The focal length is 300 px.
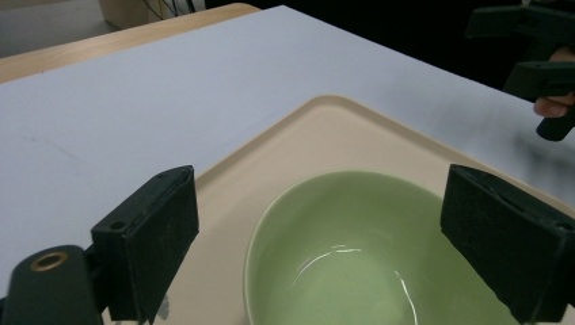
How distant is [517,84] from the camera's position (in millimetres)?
206

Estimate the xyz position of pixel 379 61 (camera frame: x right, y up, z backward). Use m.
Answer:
(0.132, 0.146, -0.424)

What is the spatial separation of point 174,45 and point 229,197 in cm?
25.7

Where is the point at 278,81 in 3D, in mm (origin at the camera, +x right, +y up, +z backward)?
(-11, 96, -348)

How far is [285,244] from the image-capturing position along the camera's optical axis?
16.0 centimetres

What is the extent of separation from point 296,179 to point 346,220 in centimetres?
7.2

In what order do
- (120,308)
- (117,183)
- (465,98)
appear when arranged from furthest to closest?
(465,98) → (117,183) → (120,308)

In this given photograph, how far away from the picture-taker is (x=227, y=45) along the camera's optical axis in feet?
1.30

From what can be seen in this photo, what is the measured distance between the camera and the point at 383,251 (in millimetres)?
183

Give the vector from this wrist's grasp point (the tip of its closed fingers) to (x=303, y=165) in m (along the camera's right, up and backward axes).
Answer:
(0.003, 0.005, -0.139)

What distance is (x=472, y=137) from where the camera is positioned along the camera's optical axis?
0.32m

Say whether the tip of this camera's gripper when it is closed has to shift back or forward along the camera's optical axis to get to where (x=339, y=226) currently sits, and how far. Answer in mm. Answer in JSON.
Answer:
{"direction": "forward", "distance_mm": 67}

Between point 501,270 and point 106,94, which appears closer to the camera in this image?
point 501,270

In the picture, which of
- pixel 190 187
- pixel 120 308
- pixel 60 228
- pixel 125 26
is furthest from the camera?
pixel 125 26

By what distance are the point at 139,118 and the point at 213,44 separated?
0.17 meters

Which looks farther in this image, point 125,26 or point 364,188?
point 125,26

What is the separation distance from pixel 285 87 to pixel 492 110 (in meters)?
0.26

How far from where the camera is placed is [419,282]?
171mm

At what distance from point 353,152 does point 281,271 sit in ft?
0.48

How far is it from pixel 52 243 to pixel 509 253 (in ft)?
0.75

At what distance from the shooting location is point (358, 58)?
42.2 centimetres

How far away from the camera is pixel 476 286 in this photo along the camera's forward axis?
13.6 cm

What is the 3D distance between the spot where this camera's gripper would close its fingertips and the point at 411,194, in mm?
78

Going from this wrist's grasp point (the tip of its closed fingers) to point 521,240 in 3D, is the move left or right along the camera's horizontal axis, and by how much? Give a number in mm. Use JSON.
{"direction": "right", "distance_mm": 45}

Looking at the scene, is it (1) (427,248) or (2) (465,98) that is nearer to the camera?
(1) (427,248)

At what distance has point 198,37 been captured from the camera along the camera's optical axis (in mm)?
401

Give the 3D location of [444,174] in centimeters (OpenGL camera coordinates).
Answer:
(14.3, -1.0, -26.8)
